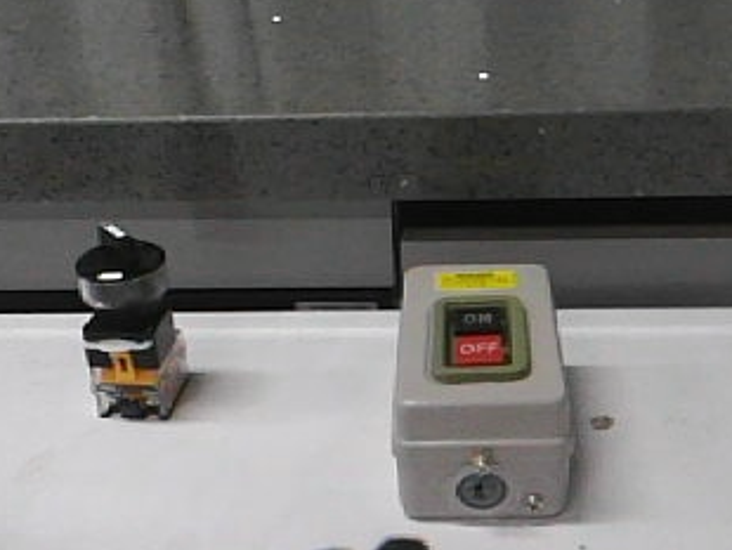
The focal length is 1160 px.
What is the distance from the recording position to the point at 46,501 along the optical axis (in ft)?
1.367

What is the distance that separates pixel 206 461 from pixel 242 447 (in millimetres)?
15

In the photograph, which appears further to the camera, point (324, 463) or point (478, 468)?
point (324, 463)

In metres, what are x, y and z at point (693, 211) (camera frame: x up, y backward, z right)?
(0.027, -0.506, 0.141)

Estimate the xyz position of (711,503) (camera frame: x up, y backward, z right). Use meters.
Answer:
(-0.078, -0.396, 0.118)

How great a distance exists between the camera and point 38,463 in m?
0.438

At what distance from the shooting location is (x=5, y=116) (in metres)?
0.509

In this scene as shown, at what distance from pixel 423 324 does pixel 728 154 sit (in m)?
0.153

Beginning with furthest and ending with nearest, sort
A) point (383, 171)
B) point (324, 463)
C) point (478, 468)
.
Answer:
point (383, 171), point (324, 463), point (478, 468)

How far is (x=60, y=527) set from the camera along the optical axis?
0.404 meters

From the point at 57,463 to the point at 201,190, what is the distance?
13.7 cm

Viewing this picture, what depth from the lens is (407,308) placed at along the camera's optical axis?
1.415 ft

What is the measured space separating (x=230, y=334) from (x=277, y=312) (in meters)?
0.026

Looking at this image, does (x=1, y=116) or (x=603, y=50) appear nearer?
(x=1, y=116)

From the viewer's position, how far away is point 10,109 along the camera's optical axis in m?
0.516

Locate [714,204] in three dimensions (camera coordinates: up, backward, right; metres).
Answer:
(0.030, -0.504, 0.150)

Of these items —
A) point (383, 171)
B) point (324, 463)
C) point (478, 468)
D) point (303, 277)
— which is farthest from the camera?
point (303, 277)

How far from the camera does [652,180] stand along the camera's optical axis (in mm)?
484

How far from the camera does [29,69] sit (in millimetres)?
573

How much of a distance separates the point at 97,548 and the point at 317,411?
0.106 metres

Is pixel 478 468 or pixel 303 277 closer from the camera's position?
pixel 478 468

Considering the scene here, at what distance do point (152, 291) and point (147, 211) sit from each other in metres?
0.087

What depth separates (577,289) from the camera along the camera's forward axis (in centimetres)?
52.6
